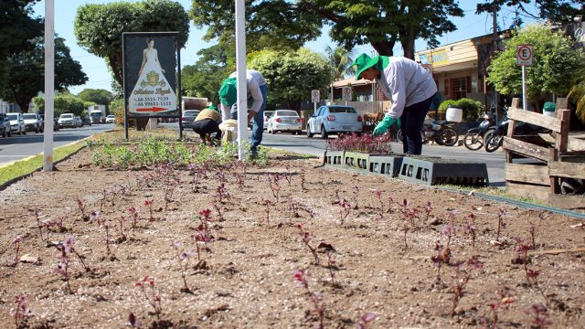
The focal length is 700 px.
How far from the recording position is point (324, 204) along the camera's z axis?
6.33 m

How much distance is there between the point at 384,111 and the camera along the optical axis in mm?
38094

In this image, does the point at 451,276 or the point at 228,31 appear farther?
the point at 228,31

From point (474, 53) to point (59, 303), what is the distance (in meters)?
33.0

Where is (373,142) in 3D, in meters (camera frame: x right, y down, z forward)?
(1.18, -0.33, 10.20)

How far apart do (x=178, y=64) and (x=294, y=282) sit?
18.7 m

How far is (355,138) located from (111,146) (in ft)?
16.1

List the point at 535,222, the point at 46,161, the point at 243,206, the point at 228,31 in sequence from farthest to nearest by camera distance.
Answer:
1. the point at 228,31
2. the point at 46,161
3. the point at 243,206
4. the point at 535,222

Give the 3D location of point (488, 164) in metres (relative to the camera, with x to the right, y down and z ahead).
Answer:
(3.78, -0.01, 13.52)

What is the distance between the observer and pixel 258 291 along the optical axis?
3.47 meters

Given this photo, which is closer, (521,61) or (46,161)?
(46,161)

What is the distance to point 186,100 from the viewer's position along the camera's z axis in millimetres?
59625

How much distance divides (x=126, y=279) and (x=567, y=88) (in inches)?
964

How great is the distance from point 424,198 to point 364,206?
828 millimetres

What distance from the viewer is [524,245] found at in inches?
156

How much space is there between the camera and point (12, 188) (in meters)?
8.75

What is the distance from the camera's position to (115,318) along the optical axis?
3.21 meters

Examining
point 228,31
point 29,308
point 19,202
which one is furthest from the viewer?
point 228,31

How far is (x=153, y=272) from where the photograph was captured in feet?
12.8

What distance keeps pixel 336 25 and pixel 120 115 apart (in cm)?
1414

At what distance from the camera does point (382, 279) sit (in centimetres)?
359

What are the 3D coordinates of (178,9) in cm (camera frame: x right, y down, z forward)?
(-578, -787, 3566)

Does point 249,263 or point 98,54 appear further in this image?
point 98,54
